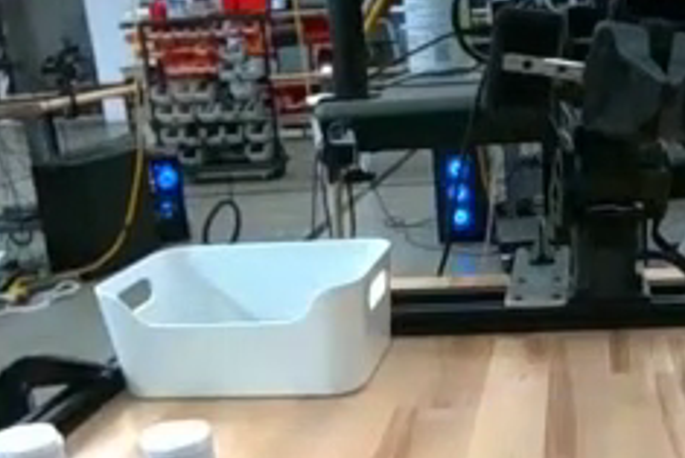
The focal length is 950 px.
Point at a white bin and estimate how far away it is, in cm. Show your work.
Pixel: (260, 331)
Opposite edges: (103, 317), (389, 317)
Span in pixels = 389 − 103 = 286 px
Physical span ≈ 20.1 cm
Distance from the camera = focal length × physical span ÷ span in pixels = 950 × 20.1 ÷ 286 = 66.8 cm
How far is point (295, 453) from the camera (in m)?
0.577
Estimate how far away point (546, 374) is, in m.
0.666
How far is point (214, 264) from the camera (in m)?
0.779
